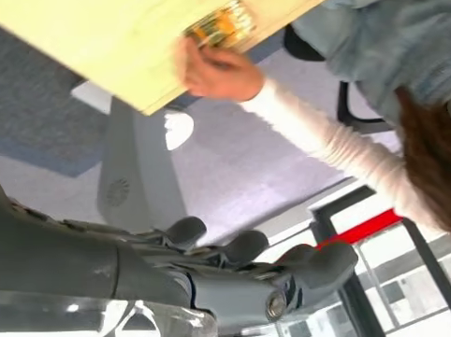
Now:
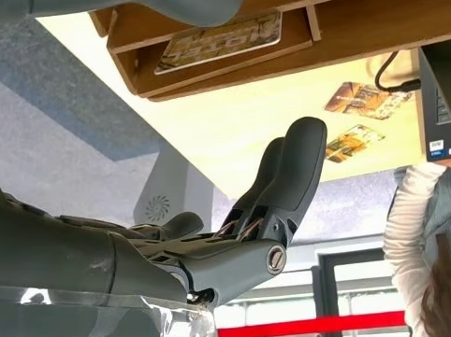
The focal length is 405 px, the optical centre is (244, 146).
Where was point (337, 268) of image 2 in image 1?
[333, 218]
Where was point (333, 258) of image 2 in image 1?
[326, 209]
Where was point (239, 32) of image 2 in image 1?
out of view
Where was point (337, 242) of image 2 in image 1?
[323, 193]
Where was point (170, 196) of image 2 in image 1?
[127, 178]
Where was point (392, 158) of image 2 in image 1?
[283, 7]
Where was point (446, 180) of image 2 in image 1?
[366, 45]
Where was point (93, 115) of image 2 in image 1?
[32, 134]
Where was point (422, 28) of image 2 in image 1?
out of view
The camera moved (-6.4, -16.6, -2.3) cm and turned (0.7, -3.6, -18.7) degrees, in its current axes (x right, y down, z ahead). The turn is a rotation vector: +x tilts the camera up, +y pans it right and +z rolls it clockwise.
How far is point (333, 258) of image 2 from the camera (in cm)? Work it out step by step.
In image 1: (326, 209)
Lens distortion: small
Without the rotation = (326, 209) rotated by (-0.7, 3.6, 18.7) degrees = (327, 242)
Parallax in y = 242 − 258 = -16 px
Pixels from centre = 242 − 146 = 96 px
Depth = (focal length × move down − pixels from centre × move ahead) ÷ parallax = (405 × (-16.6) − 96 × (-2.3)) ÷ (-16) = (-6723 − (-220.8)) ÷ (-16) = -6502.2 ÷ (-16) = 406.4 cm
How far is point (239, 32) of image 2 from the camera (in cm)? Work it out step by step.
In image 1: out of view, so can't triangulate
Estimated depth ≈ 17.2 cm
